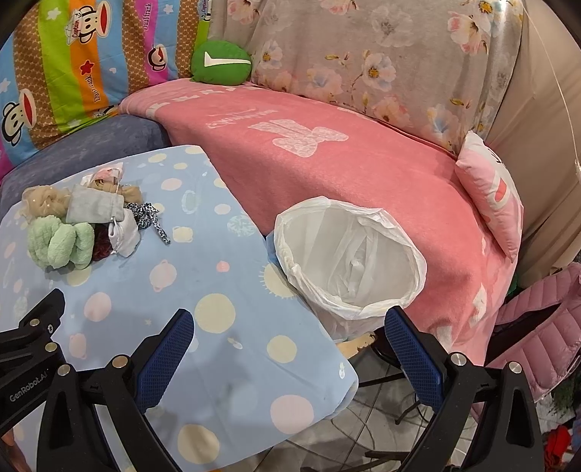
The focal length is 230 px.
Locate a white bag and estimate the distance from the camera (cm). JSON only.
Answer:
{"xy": [350, 260], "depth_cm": 50.8}

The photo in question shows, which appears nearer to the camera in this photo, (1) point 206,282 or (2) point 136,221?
(1) point 206,282

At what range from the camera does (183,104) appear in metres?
0.723

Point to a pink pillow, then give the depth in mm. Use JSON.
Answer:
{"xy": [491, 203], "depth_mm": 511}

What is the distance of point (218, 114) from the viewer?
66.0 cm

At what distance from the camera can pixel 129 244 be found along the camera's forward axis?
289 mm

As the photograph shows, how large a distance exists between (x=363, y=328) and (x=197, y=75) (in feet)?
4.643

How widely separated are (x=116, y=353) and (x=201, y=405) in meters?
0.121

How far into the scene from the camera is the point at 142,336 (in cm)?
22.2

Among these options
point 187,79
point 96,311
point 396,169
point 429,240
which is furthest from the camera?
point 187,79

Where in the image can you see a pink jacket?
[548,325]

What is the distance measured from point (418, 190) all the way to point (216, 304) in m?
0.516

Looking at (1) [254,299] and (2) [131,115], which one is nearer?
(1) [254,299]

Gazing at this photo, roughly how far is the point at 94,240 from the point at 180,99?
779 mm

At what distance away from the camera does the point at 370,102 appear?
90.5 cm

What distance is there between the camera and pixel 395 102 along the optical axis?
83.0 centimetres

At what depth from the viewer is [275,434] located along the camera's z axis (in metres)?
0.178

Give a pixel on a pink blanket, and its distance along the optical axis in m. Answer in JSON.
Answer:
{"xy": [327, 169], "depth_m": 0.500}

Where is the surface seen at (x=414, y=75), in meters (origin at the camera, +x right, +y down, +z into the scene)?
(0.502, -0.663, 0.698)

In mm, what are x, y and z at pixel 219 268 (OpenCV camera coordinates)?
(-99, 45, 316)

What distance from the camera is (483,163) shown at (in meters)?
0.506
